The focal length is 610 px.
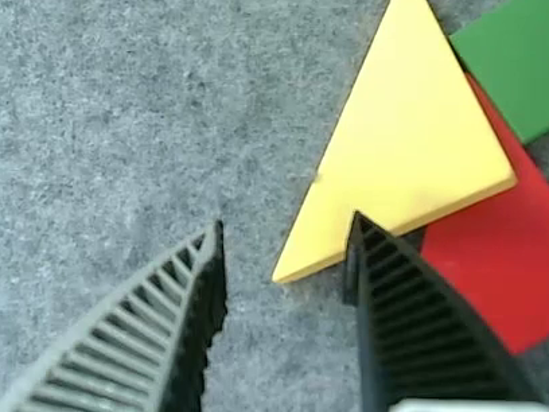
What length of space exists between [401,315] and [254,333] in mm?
77

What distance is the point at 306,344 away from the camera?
6.66 inches

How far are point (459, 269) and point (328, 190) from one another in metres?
0.039

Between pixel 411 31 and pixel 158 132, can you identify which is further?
pixel 158 132

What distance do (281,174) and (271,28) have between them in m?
0.045

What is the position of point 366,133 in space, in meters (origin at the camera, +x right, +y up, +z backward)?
(0.025, 0.019, -0.161)

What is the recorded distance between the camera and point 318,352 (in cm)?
16.8

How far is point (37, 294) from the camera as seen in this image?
18.6cm

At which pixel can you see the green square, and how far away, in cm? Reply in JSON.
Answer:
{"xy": [544, 57], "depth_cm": 15.7}

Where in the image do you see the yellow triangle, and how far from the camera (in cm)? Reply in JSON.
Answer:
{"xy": [411, 151], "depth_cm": 15.5}

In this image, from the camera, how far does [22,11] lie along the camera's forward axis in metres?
0.201

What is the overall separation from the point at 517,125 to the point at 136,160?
11.0 centimetres

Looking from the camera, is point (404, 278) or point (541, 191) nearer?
point (404, 278)

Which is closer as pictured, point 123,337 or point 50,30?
point 123,337

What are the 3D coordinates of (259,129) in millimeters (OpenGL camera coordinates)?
(-5, 23, -180)

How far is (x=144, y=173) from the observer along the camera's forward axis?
0.607 ft

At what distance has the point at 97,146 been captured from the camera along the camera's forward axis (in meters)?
0.189

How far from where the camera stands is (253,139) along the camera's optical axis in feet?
0.590

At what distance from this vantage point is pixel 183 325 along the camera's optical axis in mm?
99
